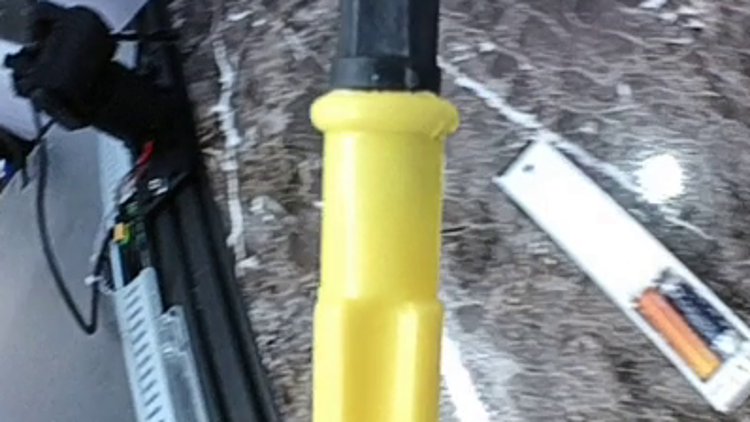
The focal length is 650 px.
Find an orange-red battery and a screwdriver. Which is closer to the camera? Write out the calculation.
Orange-red battery: pixel (656, 308), depth ≈ 24.5 cm
Screwdriver: pixel (383, 119), depth ≈ 7.4 cm
Depths: 7.4 < 24.5
Answer: screwdriver
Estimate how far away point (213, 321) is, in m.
0.421
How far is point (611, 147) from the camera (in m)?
0.298
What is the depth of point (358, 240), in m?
0.077
